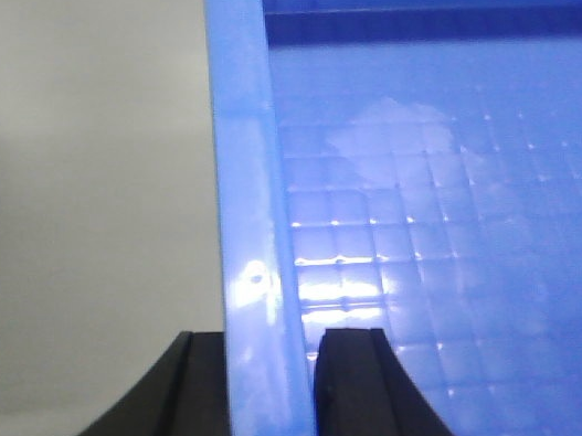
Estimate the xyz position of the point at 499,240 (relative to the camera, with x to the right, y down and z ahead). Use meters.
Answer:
(0.102, 0.011, 0.272)

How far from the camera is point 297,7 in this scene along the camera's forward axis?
34.6cm

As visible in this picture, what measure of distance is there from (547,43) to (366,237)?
196 millimetres

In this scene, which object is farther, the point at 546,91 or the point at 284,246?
the point at 546,91

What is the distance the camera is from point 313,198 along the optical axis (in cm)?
28.8

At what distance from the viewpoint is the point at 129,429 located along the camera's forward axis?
0.077 m

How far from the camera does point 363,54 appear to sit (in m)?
0.308

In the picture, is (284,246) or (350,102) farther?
(350,102)

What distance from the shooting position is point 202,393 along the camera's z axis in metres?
0.093

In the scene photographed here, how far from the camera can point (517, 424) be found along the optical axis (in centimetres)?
25.0

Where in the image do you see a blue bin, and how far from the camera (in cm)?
[461,244], 26.7 cm

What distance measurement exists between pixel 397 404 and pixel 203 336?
4.0cm

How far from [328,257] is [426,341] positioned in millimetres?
64

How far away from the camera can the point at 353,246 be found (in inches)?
9.89

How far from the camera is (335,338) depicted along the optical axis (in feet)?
0.338

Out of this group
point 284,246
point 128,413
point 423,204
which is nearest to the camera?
point 128,413

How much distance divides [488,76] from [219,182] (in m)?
0.252

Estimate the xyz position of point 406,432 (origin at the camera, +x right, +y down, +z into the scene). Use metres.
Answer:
(0.017, 0.031, 0.081)
